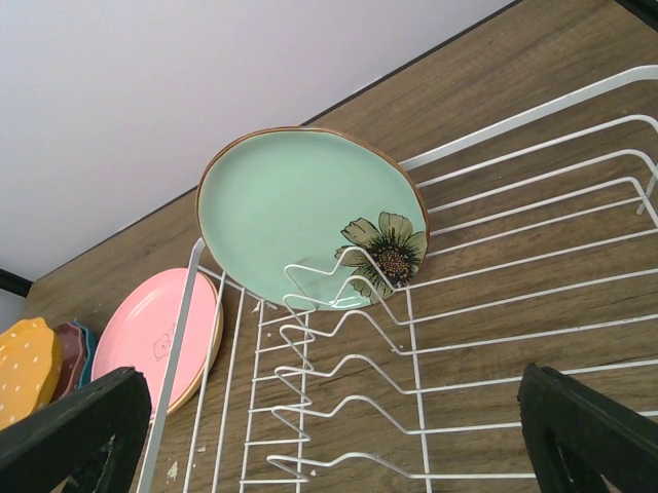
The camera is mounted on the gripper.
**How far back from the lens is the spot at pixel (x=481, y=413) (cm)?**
30.5

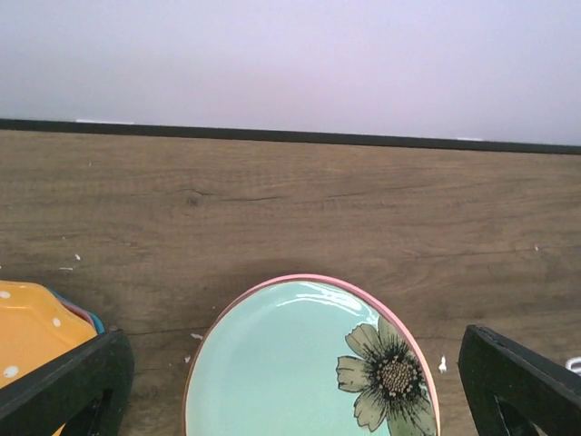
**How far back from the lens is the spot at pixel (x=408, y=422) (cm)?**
28.8

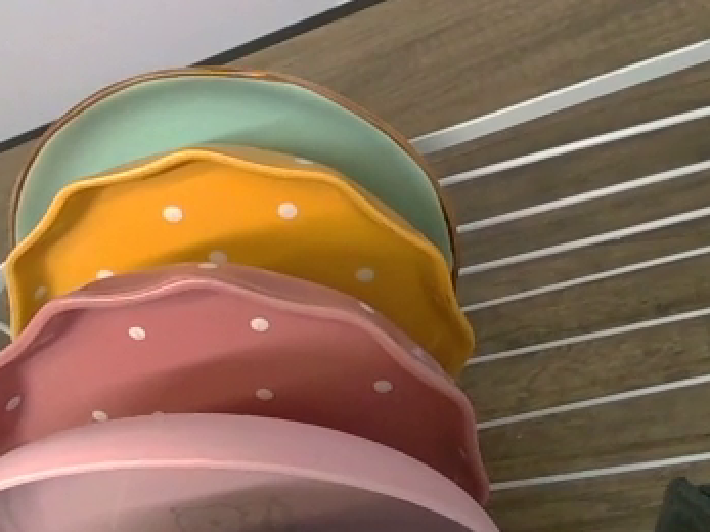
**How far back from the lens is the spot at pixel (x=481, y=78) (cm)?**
51.3

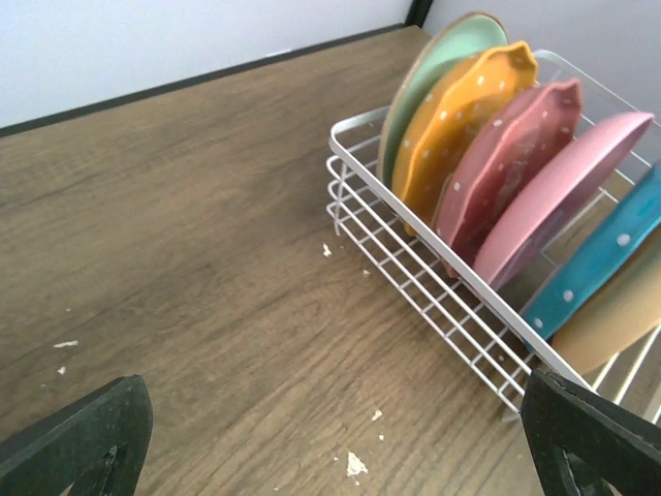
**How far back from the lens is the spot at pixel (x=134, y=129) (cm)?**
44.3

